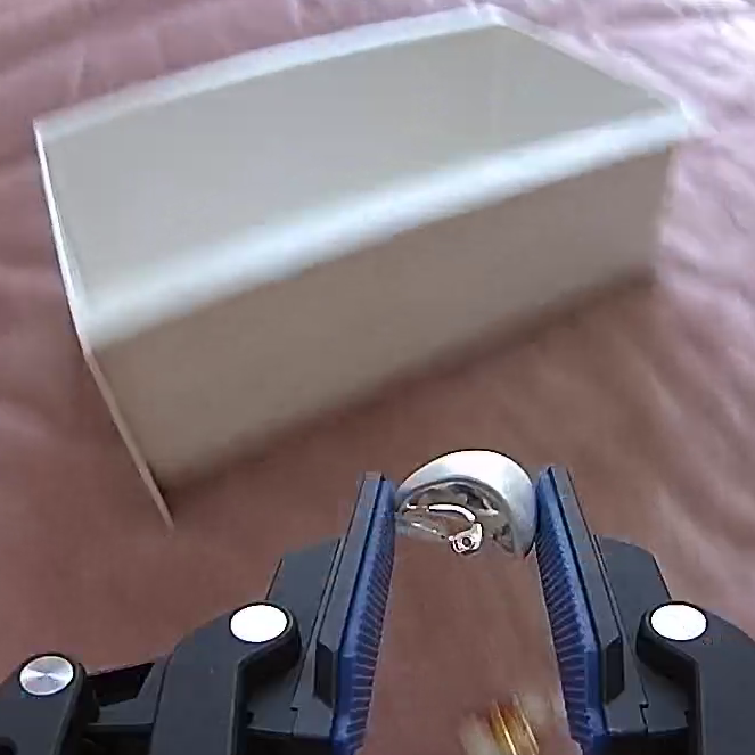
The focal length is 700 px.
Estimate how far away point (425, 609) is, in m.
0.233
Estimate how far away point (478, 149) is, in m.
0.467
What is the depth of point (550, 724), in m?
0.204
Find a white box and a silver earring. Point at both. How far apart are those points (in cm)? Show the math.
White box: at (355, 238), depth ≈ 23.5 cm
Silver earring: at (466, 511), depth ≈ 11.9 cm
Offset across the image ≈ 7.1 cm
Depth offset = 23.5 − 11.9 = 11.6 cm
Straight-line distance = √(offset across the image² + depth offset²) = √(7.1² + 11.6²) = 13.6 cm
